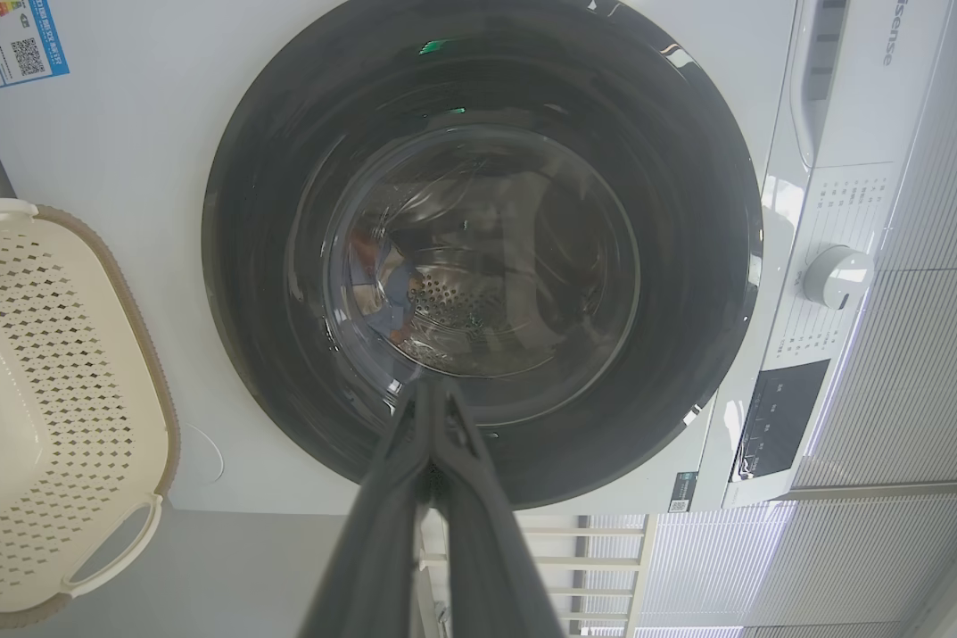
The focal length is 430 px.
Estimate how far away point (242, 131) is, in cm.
32.7
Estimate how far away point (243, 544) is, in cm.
79.0
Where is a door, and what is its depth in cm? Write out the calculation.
Pixel: (674, 223)
Edges: (202, 254), (747, 254)
Span in pixels = 747 - 202 = 545 px
Real span ≈ 44.6 cm
Depth = focal length * real span / span in pixels = 430 * 44.6 / 545 = 35.2 cm
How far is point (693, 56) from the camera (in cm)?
30.0
